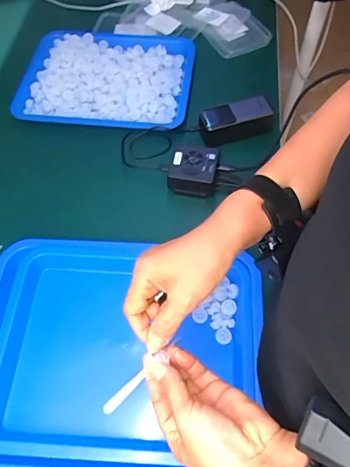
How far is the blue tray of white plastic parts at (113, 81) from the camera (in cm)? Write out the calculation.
Edges: (21, 80), (190, 90)
True size ≈ 33.3 cm
Apparent size = sqrt((190 - 21)^2 + (90 - 80)^2) = 169 px
Focal length ≈ 410 px
Distance = focal length * true size / apparent size = 410 * 33.3 / 169 = 80.8 cm
